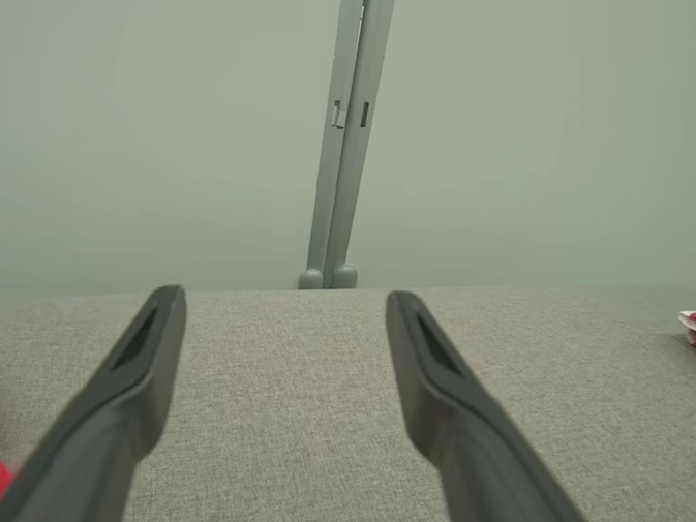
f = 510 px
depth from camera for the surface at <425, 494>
Approx. 25.9 centimeters.
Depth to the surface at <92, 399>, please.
Approx. 7.5 centimeters.
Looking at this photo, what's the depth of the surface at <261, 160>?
Approx. 65.9 centimeters.
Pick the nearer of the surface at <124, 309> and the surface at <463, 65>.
The surface at <124, 309>.
